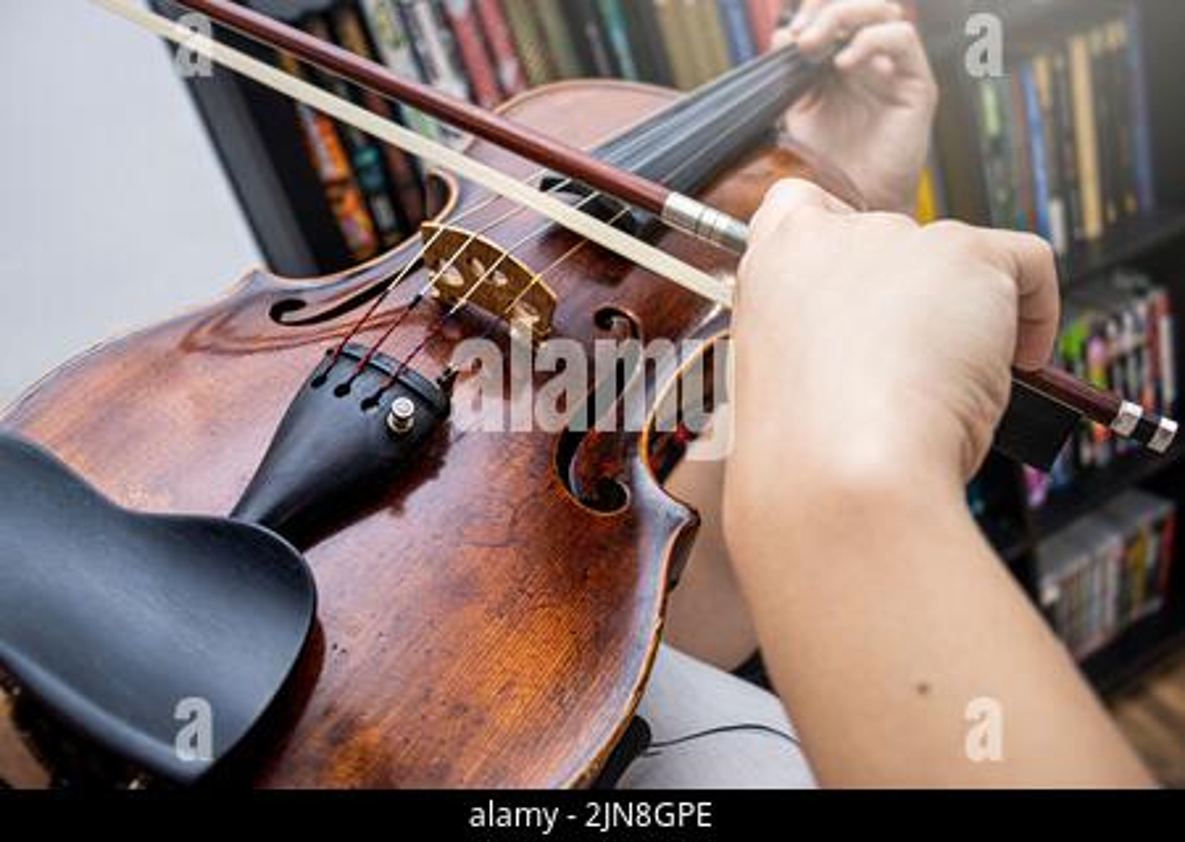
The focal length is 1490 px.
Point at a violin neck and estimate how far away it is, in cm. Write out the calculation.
Position in the image: (709, 127)
Endpoints: (593, 209), (820, 64)
Apparent size = √((820 − 593)² + (209 − 64)²) = 269 px
True size ≈ 8.8 cm
Depth = focal length × true size ÷ apparent size = 1490 × 8.8 ÷ 269 = 48.7 cm
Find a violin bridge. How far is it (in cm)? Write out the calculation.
Position in the image: (488, 282)
Endpoints: (422, 235), (551, 324)
Apparent size = √((551 − 422)² + (324 − 235)²) = 157 px
True size ≈ 4.4 cm
Depth = focal length × true size ÷ apparent size = 1490 × 4.4 ÷ 157 = 41.8 cm
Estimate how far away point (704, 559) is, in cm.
48.7
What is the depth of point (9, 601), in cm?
33.1
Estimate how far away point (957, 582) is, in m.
0.305
